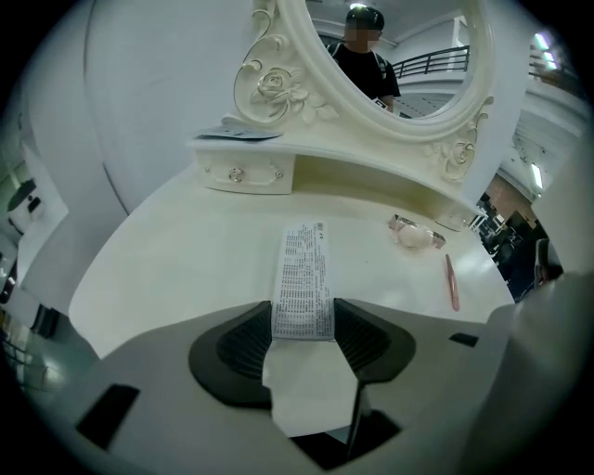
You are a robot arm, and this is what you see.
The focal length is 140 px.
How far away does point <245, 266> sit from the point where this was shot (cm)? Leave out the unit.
14.4

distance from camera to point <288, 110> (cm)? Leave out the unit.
22.9

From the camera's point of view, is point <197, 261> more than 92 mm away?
Yes

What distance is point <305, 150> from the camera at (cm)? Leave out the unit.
18.7

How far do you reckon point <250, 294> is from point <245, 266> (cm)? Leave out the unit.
3.2

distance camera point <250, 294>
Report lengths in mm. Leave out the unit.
124

